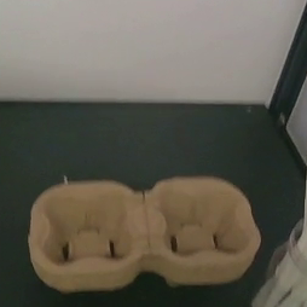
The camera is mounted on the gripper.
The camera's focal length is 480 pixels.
I'd like the distance from the camera to the surface at (131, 273). Spell it out.
Answer: forty-three centimetres
Am I right that the cup carrier @ (142, 234) is closer to the camera than the surface at (151, 64), or not? Return a boolean.
Answer: true
what is distance of the surface at (131, 36) to the camera
Spell it out.
Answer: sixty-six centimetres
Who's closer to the camera, the surface at (210, 154) or the surface at (196, 213)?
Answer: the surface at (196, 213)
